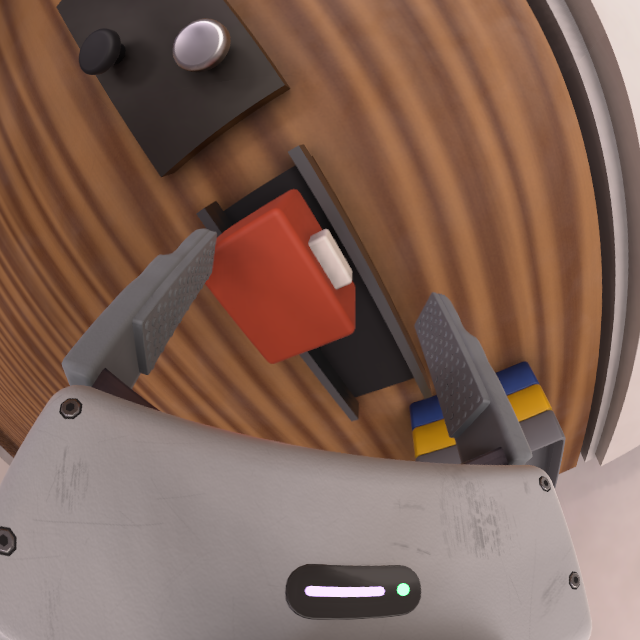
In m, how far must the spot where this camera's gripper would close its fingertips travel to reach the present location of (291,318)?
0.033

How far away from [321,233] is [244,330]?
0.229ft

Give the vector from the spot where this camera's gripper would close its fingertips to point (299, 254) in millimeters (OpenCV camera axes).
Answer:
(-11, -13, 2)

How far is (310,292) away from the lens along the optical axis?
0.158m

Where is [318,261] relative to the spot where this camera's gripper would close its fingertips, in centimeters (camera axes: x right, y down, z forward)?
(-0.2, -1.2, 1.2)

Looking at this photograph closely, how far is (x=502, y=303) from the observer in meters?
0.245

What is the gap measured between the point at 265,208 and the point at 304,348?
0.081m

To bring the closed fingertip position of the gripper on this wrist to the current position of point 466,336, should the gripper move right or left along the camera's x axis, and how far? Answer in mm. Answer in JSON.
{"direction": "right", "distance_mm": 58}

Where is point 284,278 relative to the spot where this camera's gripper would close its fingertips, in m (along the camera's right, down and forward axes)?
(-0.019, -0.003, 0.010)

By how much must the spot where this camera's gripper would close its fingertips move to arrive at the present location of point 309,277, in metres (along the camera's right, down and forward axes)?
(-0.007, -0.003, 0.008)

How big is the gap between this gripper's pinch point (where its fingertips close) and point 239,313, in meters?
0.054

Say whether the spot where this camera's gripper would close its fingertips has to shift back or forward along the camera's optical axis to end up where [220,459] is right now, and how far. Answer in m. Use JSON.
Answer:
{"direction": "back", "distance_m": 0.104}

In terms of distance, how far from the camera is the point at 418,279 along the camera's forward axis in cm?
24.3

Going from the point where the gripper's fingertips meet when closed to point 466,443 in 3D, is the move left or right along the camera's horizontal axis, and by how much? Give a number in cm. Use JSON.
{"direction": "right", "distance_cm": 5.0}

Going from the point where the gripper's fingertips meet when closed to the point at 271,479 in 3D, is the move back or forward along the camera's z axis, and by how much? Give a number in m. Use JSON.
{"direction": "back", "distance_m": 0.104}

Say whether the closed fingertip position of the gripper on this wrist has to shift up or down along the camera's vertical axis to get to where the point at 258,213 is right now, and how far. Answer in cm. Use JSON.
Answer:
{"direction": "up", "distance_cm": 3.8}

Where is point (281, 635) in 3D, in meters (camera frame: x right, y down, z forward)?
(-0.005, 0.037, 0.023)

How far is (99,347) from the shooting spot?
0.205 feet

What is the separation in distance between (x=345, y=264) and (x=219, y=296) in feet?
0.231

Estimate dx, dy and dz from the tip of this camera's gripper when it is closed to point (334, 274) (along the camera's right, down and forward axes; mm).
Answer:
(6, -5, 16)
